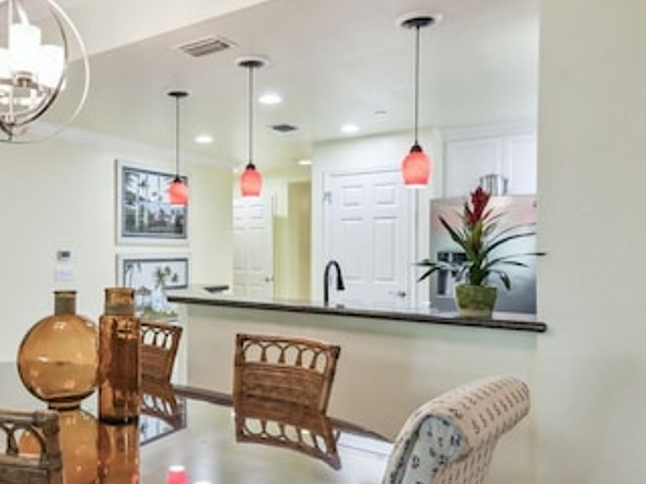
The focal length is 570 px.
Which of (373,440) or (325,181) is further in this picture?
(325,181)

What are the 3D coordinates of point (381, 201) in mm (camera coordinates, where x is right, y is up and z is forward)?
(507, 392, 5675)

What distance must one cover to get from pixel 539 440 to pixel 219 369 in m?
1.80

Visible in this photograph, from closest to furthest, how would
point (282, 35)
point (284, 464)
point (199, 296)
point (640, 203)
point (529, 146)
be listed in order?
point (284, 464)
point (640, 203)
point (282, 35)
point (199, 296)
point (529, 146)

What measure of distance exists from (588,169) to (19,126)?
7.57 feet

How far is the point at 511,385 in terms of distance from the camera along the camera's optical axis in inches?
57.7

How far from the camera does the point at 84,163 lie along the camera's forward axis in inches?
199

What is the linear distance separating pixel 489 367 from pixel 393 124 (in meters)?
2.95

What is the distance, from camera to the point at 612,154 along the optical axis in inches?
96.5

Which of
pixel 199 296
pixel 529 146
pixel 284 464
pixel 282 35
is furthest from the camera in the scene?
pixel 529 146

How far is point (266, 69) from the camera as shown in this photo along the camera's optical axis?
3.39 m

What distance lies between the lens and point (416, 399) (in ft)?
9.58

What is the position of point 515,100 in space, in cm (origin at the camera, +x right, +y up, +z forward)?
(134, 104, 451)

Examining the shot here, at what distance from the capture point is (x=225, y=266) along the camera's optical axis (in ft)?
23.2

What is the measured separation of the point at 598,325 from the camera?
2470mm

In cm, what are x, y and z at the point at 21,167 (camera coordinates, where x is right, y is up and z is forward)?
(-256, 64, 442)

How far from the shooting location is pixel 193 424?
1.97m

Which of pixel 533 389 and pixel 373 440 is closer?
pixel 373 440

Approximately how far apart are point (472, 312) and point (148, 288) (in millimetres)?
3971

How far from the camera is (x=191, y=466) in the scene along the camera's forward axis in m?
1.59

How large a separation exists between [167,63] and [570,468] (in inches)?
108

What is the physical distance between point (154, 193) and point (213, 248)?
47.4 inches
